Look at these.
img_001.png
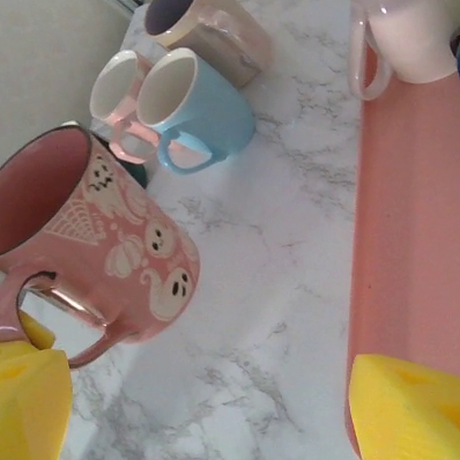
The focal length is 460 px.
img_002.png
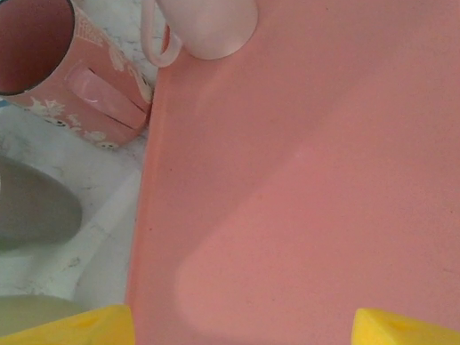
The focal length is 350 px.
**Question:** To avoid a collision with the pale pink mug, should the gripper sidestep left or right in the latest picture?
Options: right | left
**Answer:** right

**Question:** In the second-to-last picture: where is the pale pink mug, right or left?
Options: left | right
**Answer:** right

